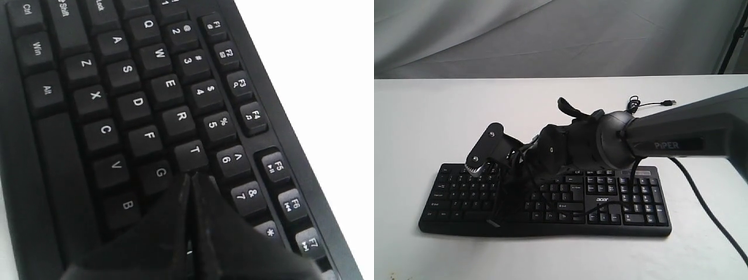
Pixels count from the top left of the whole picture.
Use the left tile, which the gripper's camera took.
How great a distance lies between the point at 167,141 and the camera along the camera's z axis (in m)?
0.14

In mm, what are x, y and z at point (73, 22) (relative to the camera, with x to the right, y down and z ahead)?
(-60, -57, 156)

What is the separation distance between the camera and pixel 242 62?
161 mm

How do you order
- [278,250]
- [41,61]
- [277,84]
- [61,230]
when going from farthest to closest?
[277,84]
[41,61]
[61,230]
[278,250]

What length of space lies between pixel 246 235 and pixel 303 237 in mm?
79

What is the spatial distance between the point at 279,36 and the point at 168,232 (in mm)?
165

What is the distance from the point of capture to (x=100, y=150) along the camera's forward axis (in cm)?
13.8

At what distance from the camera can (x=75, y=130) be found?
14.2 cm

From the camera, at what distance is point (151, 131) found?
0.14 meters

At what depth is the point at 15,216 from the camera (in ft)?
0.43

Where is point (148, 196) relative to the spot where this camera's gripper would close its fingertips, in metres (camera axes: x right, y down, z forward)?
(-0.019, -0.002, 0.013)

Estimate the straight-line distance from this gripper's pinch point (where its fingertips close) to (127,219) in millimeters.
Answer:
31

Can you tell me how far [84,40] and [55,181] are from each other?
7.4cm

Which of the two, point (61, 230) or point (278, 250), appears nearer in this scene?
point (278, 250)

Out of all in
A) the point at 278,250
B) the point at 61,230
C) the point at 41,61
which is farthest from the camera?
the point at 41,61

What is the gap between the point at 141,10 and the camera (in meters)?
0.16

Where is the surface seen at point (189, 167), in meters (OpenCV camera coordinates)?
(0.001, 0.019, 0.139)

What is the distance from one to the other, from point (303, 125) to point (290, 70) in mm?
38

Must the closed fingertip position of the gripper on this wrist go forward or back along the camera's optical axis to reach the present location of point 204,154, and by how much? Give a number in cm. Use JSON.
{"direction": "forward", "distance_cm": 2.2}

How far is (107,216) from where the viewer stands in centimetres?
12.9

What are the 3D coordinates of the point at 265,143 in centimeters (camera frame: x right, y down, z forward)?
(4.1, 0.8, 15.0)

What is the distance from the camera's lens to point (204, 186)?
101 millimetres

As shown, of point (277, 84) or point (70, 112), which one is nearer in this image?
point (70, 112)

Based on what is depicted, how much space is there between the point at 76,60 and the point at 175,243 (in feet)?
0.39

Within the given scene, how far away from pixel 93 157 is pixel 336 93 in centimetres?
15.4

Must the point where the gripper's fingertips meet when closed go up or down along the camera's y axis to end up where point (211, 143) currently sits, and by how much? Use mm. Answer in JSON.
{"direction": "up", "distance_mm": 26}

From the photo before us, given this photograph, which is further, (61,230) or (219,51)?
(219,51)
